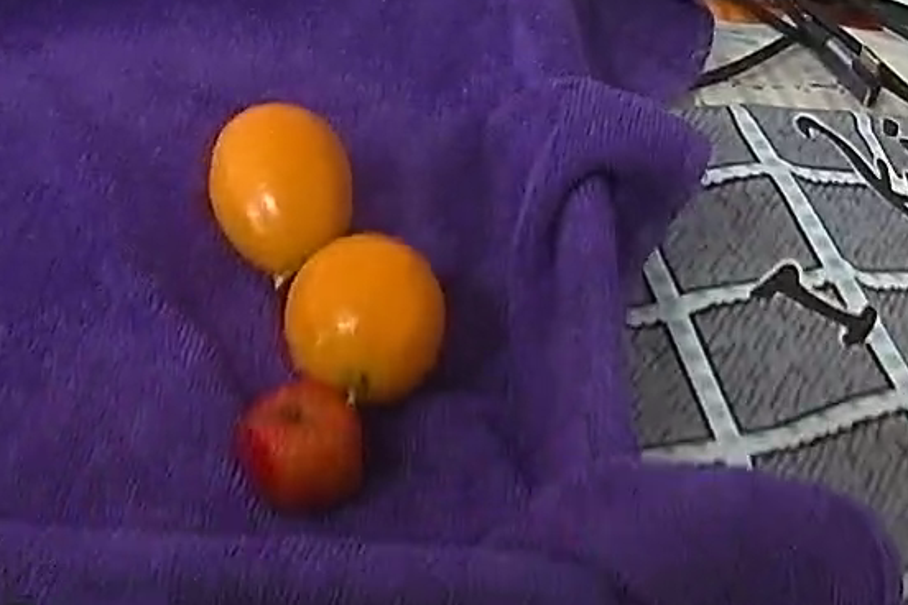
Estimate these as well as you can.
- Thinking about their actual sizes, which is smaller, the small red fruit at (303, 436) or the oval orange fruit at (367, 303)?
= small red fruit
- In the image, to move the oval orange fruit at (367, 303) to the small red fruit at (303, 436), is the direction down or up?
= down
